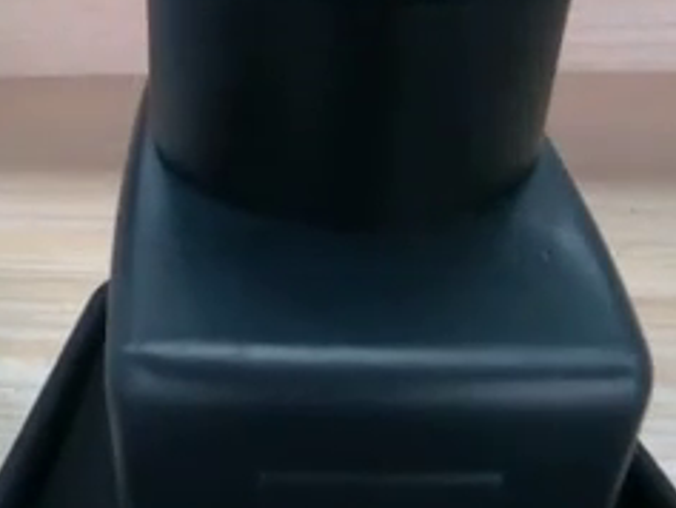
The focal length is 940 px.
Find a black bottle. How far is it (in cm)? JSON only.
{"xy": [377, 355], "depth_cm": 5.9}
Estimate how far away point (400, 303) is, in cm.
6.3
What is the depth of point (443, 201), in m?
0.068
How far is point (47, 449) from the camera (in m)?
0.091
